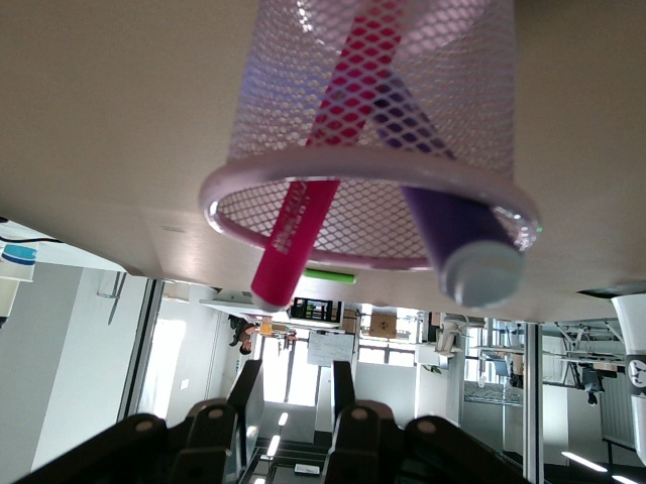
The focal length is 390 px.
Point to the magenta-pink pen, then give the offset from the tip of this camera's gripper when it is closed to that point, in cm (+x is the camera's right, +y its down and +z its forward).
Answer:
(307, 218), offset (0.6, -6.7, -5.0)

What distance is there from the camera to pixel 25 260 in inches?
31.48

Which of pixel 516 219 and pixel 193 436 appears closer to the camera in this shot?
pixel 516 219

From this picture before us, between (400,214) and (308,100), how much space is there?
59mm

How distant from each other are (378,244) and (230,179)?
0.072m

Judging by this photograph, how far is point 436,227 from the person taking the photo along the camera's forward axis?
79mm

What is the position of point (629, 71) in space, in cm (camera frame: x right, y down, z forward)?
(13.1, -7.5, 16.7)

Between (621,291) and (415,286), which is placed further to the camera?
(415,286)

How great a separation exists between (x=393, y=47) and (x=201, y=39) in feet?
0.395

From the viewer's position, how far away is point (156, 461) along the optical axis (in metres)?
0.105

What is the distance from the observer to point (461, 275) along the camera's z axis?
72 mm

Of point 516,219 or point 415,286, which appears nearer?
point 516,219

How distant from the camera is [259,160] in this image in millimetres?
85

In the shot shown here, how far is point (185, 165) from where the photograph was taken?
322 millimetres

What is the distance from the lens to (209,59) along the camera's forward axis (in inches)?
7.54

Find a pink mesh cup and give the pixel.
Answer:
(373, 131)

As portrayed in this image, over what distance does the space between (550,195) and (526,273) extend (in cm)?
30.1

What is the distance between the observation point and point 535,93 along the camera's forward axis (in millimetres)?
188

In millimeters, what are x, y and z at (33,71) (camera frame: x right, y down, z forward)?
(-163, -97, 217)

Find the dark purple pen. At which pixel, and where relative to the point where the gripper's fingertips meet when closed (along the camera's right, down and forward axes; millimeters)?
(450, 226), offset (35, -63, -87)
